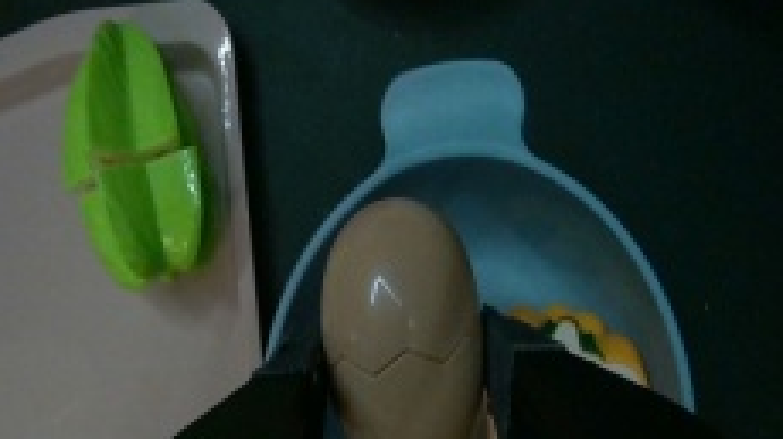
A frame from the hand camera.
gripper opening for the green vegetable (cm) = 4.1
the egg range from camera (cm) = 11.5
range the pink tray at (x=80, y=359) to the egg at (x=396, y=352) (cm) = 17.3
